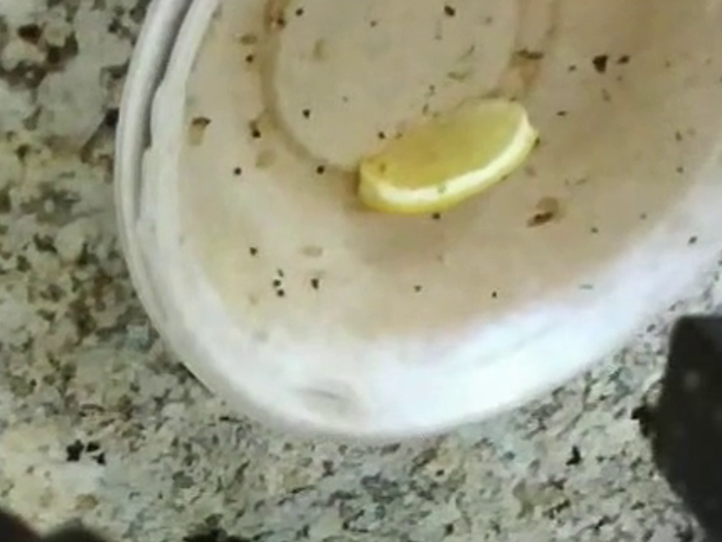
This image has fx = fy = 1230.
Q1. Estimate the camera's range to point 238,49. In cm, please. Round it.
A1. About 35 cm

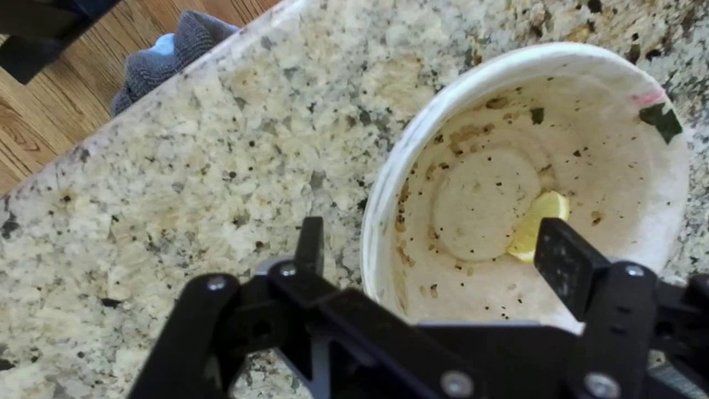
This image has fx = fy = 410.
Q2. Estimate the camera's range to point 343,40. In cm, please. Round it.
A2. About 24 cm

